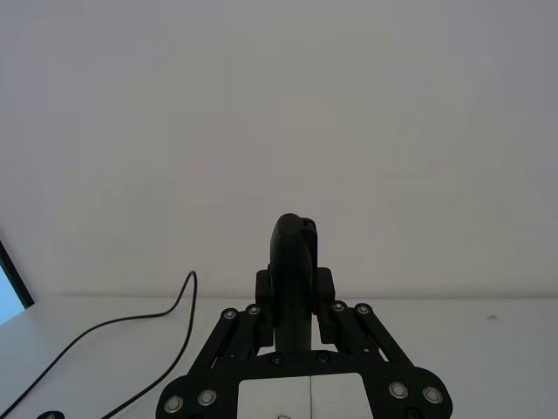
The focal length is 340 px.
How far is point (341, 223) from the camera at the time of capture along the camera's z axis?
20.36 inches

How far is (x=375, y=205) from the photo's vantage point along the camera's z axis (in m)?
0.495

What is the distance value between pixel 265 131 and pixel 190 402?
0.417 meters

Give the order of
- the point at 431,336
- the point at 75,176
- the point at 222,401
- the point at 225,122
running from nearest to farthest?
1. the point at 222,401
2. the point at 431,336
3. the point at 225,122
4. the point at 75,176

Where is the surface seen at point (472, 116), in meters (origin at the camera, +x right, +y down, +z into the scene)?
(0.246, -0.117, 0.427)

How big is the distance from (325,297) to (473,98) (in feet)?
1.263

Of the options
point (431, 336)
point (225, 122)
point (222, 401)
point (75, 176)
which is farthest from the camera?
point (75, 176)

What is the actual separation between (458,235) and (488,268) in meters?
0.072

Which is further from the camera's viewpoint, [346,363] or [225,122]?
[225,122]

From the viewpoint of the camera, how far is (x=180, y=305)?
567 millimetres

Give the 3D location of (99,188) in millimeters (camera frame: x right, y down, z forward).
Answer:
(-295, -37, 573)

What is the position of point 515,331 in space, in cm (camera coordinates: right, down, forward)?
(28.8, 14.6, 40.8)

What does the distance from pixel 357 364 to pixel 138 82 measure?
0.489 metres

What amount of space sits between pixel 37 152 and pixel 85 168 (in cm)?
8.9

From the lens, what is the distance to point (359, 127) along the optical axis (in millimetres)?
457

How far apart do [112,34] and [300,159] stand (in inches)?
12.12

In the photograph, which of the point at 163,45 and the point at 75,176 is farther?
the point at 75,176

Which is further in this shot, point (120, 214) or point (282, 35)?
point (120, 214)

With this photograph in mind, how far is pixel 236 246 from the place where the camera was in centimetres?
57.0

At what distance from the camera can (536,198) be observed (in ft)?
1.472

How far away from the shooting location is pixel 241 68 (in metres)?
0.452

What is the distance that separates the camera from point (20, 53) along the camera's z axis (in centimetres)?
50.0

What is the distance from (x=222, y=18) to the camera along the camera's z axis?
0.432 metres
